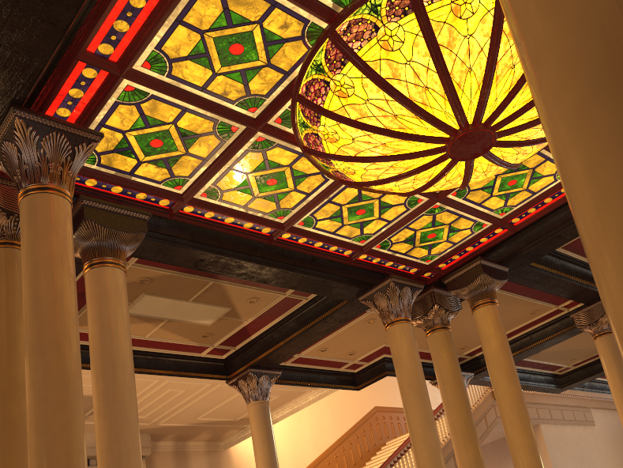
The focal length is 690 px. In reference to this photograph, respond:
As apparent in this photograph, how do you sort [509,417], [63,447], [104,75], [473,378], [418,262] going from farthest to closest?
[473,378], [418,262], [509,417], [104,75], [63,447]

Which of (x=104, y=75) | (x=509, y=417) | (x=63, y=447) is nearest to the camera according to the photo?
(x=63, y=447)

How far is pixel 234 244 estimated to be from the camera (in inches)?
308

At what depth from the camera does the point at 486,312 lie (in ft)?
28.5

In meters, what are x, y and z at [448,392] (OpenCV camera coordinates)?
(1.85, 2.08, 8.83)

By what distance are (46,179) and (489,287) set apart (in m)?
5.60

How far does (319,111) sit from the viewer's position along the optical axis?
5.99 meters

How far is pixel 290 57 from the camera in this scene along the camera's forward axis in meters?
5.78

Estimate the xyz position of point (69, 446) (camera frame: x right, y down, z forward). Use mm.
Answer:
(-1534, 1357, 4402)

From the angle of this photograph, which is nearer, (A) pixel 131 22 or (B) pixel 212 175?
(A) pixel 131 22

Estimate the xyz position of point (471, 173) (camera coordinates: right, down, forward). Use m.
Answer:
(1.53, -0.58, 6.68)

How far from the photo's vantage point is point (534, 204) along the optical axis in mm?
8346

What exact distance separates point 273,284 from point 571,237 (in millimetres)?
3869

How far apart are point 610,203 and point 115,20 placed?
4327 mm

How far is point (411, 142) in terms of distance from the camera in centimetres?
609

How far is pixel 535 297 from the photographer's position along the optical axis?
1120 centimetres

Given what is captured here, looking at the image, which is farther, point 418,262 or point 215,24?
point 418,262

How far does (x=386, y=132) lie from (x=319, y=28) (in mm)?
982

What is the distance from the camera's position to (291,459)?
17.0m

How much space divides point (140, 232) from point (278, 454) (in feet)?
38.2

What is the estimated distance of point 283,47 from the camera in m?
5.69

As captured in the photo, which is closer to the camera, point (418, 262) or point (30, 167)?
point (30, 167)

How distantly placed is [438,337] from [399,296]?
920 millimetres
